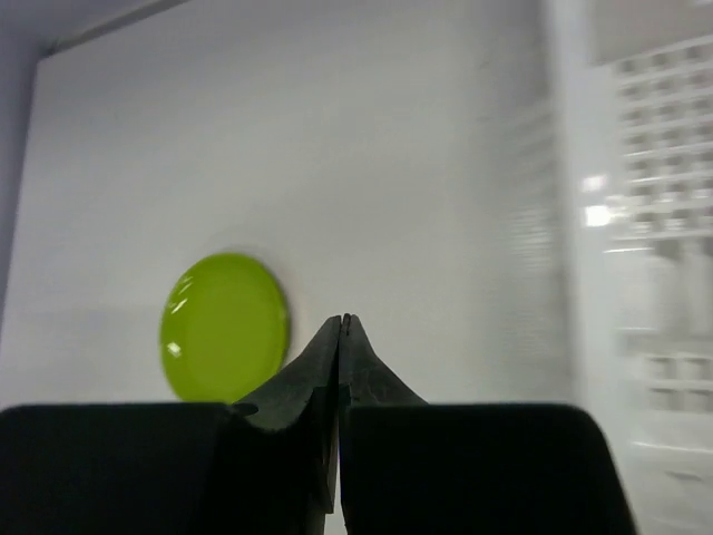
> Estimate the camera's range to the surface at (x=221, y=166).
47.6 centimeters
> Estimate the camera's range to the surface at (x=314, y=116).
43.9 centimeters
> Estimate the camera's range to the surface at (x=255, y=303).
41.5 centimeters
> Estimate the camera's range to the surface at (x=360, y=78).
42.6 centimeters
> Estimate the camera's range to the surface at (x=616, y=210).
30.9 centimeters
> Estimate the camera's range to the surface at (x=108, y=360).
48.9 centimeters
